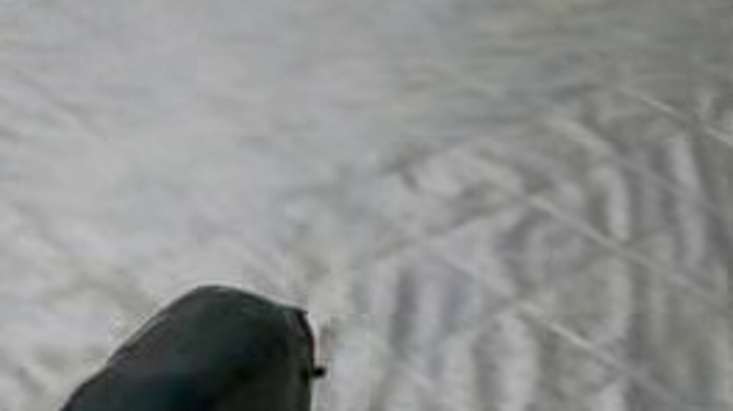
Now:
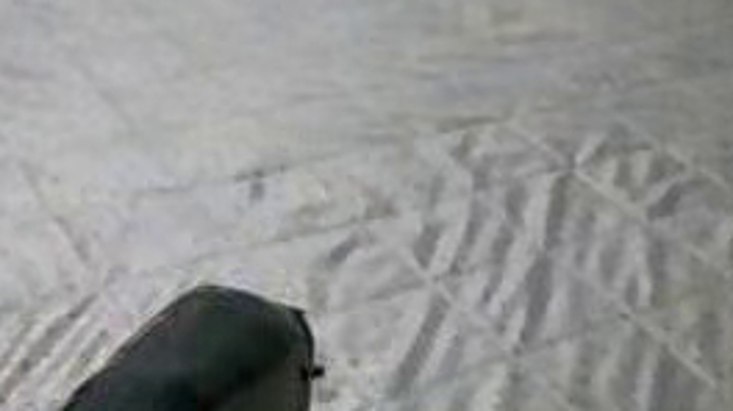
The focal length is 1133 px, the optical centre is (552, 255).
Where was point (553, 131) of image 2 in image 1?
[665, 91]
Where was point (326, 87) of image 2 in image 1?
[429, 73]
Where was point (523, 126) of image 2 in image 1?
[634, 89]
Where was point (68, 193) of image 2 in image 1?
[225, 205]
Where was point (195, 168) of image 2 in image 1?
[339, 166]
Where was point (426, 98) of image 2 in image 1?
[532, 73]
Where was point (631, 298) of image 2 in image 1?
out of view
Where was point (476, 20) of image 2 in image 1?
out of view
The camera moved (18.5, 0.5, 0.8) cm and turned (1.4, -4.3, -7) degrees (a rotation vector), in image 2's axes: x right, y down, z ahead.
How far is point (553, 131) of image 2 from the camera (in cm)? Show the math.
In image 1: (665, 91)
Lens distortion: small
Corrected for the turn = (665, 91) rotated by (-1.4, 4.3, 7) degrees = (769, 138)
Shift in x = 769 - 553 = 216 px
Pixels from centre = 769 - 552 = 217 px
Depth = (focal length × move right - pixels from centre × move ahead) / shift = (1133 × 18.5 - 217 × 0.8) / 216 = (20960.5 - 173.6) / 216 = 20786.9 / 216 = 96.2 cm
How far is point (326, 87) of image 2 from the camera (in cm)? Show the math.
In image 1: (429, 73)
Lens distortion: small
Corrected for the turn = (429, 73) rotated by (-1.4, 4.3, 7) degrees = (536, 94)
Shift in x = 536 - 326 = 210 px
Pixels from centre = 536 - 552 = -16 px
Depth = (focal length × move right - pixels from centre × move ahead) / shift = (1133 × 18.5 - (-16) × 0.8) / 210 = (20960.5 - (-12.8)) / 210 = 20973.3 / 210 = 99.9 cm
